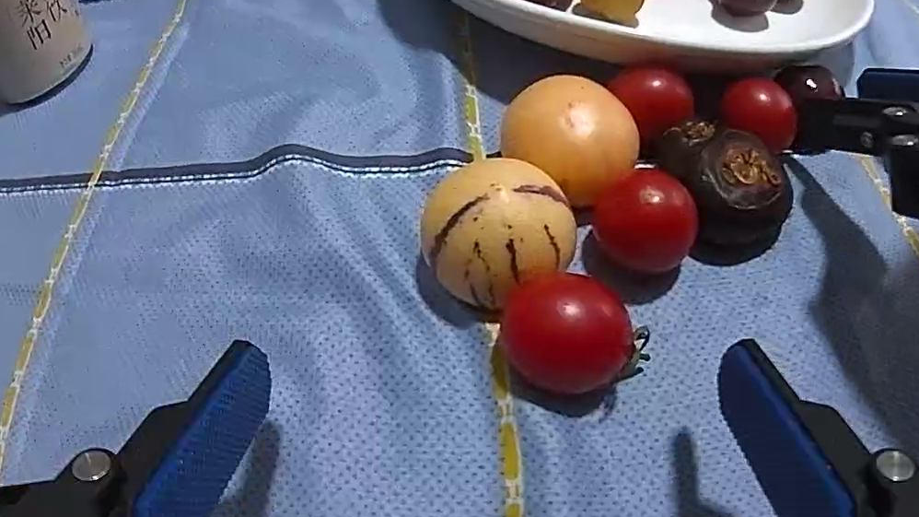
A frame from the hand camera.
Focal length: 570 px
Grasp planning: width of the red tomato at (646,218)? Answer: Roughly 0.03 m.
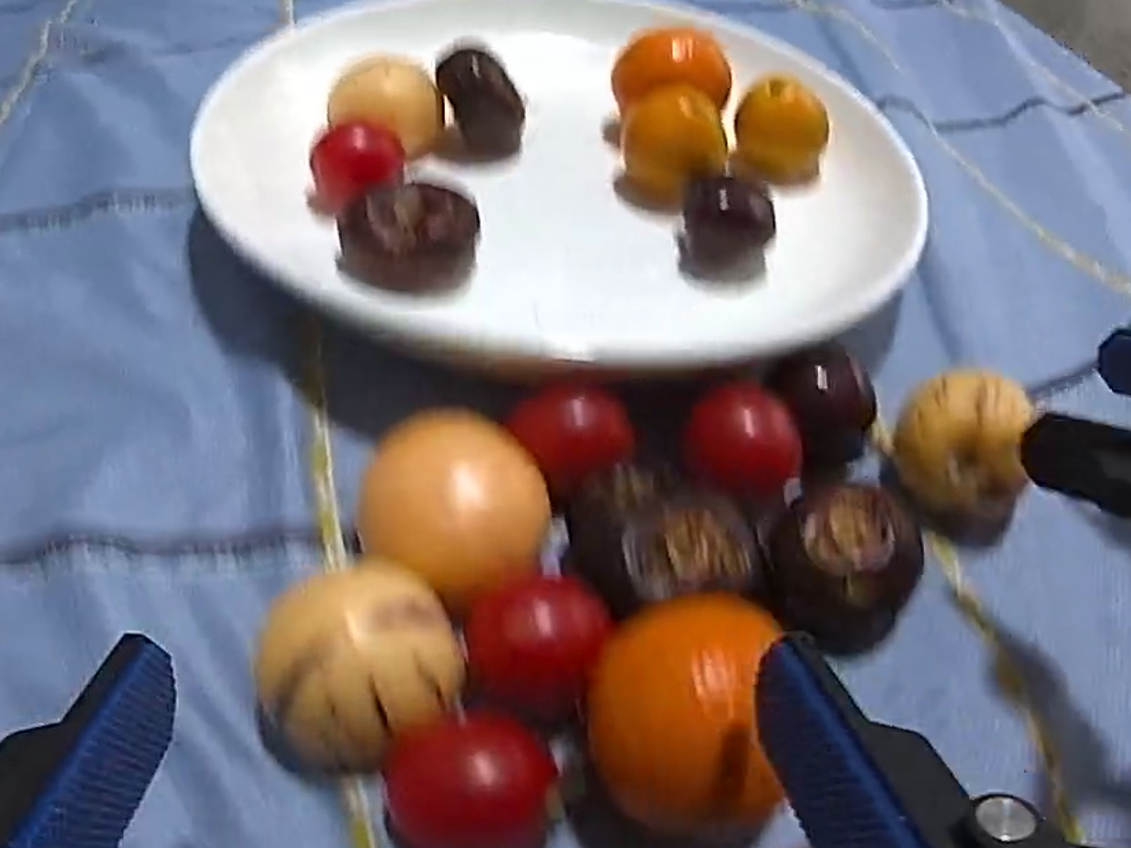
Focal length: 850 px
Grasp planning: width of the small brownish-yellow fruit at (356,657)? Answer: Roughly 0.04 m.
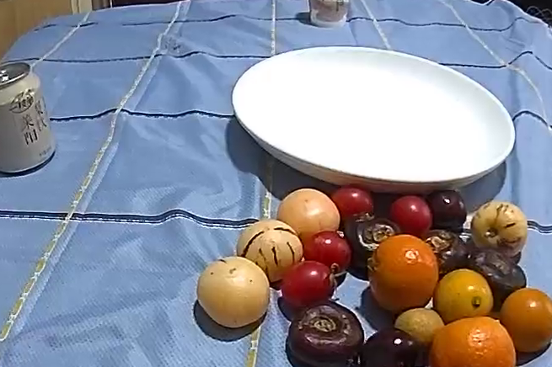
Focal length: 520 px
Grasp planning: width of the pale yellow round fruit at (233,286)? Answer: Roughly 0.04 m.
